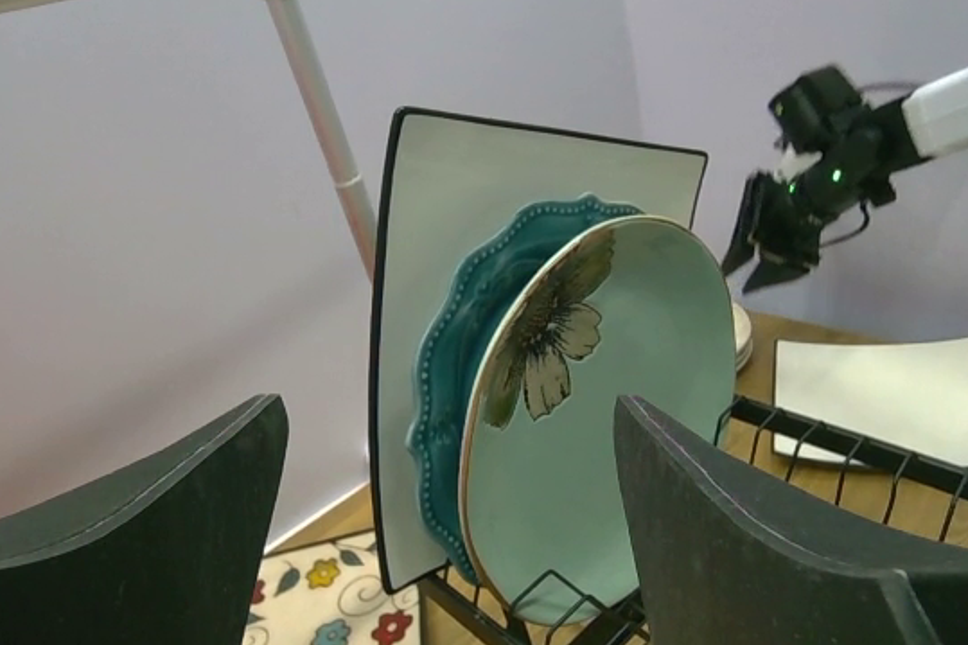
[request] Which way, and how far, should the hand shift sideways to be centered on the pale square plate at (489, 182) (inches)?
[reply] About 0.5 inches right, I think.
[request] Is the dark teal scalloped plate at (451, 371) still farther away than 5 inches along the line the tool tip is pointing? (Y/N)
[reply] N
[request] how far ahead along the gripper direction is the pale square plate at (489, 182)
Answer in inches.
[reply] That'd be 6.8 inches.
